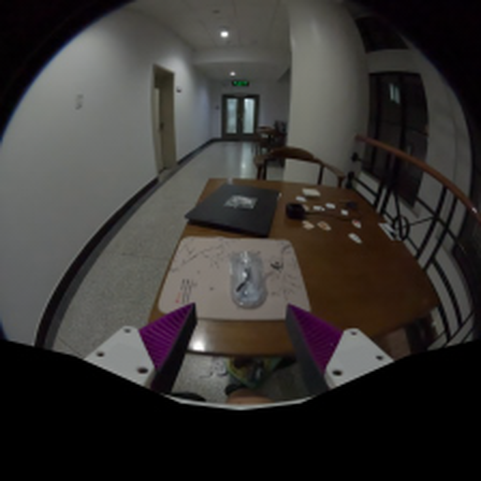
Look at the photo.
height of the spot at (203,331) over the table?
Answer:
0.0 cm.
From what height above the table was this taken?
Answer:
27.2 cm.
